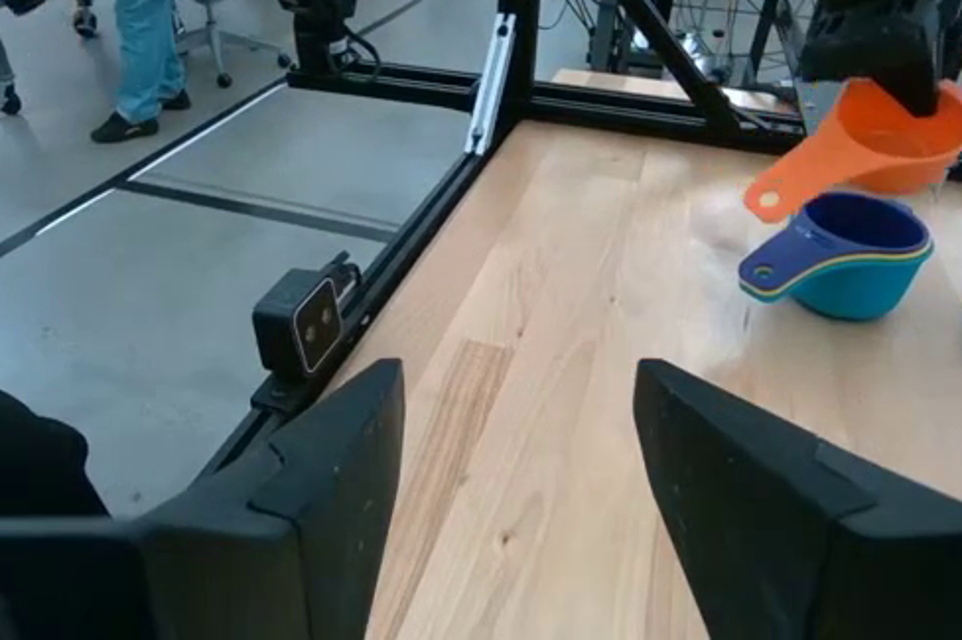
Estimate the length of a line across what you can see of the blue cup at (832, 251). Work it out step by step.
Actual span ≈ 9.0 cm
Endpoints: (773, 237), (915, 272)
Apparent span = √((915 - 773)² + (272 - 237)²) = 146 px
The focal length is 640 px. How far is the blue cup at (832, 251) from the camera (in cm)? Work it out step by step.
Depth = focal length × actual span / apparent span = 640 × 9.0 / 146 = 39.5 cm
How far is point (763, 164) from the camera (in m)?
0.630
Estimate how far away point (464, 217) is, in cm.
53.8
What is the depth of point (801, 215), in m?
0.424
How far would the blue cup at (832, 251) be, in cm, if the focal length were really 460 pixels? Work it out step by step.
Depth = focal length × actual span / apparent span = 460 × 9.0 / 146 = 28.4 cm
